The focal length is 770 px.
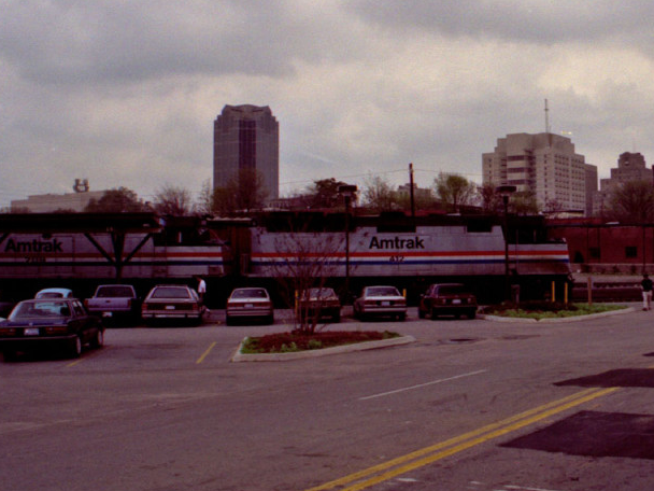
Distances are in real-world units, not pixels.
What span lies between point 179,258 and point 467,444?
3234 centimetres

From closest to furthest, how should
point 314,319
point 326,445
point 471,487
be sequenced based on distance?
point 471,487 < point 326,445 < point 314,319

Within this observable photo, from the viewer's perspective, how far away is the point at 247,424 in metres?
10.5

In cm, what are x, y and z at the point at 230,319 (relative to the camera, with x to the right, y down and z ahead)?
(-366, 283, 3061)

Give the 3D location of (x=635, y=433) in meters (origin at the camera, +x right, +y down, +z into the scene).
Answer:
(3.56, 2.18, 8.71)

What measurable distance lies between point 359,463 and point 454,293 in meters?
24.0

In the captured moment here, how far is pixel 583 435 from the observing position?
872 centimetres

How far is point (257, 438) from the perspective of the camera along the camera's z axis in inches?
374

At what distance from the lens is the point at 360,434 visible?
9445 millimetres

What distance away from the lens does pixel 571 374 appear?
13737 millimetres

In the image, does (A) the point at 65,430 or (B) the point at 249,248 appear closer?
(A) the point at 65,430

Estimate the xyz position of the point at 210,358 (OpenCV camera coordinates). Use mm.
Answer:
(-2849, 2775, 19770)

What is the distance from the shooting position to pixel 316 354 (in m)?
19.6

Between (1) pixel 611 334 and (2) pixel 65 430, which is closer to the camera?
(2) pixel 65 430

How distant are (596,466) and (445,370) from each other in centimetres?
785

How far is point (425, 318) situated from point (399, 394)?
812 inches

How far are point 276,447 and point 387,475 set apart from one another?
1.92 meters

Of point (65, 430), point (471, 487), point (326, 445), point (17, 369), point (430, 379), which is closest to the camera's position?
point (471, 487)

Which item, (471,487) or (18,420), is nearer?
(471,487)

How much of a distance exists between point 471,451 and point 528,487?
4.65 ft

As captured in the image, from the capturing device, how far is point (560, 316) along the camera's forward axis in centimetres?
3001

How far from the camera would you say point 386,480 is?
23.7ft

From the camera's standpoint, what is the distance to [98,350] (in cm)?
2192
